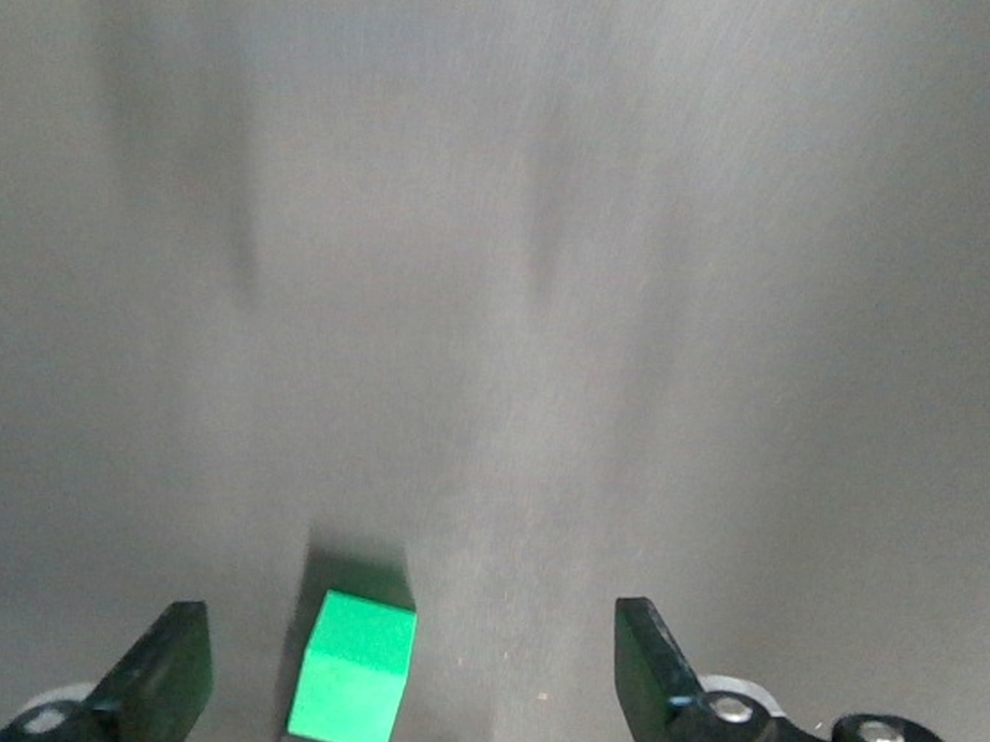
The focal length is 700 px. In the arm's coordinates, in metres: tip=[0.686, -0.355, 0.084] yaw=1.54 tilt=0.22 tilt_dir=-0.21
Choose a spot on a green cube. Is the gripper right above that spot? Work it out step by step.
Green cube: pixel (354, 667)
Where the gripper would land: (439, 478)
Gap right in the image ≈ -0.027 m
Gap up in the image ≈ -0.051 m
Image right, in the arm's axes = (cos(yaw), sin(yaw)) = (cos(1.54), sin(1.54)) = (0.031, 1.000)
Image up, in the arm's axes = (-sin(yaw), cos(yaw)) = (-1.000, 0.031)
Move = gap right × image right + gap up × image up = -0.027 × (0.031, 1.000) + (-0.051) × (-1.000, 0.031) = (0.050, -0.029) m
Goal = tip + move = (0.686, -0.355) + (0.050, -0.029) = (0.736, -0.384) m
Distance to move = √(0.050² + (-0.029)²) = 0.058 m
Lined up (within 0.02 m)? 0.058 ≥ 0.02, so no
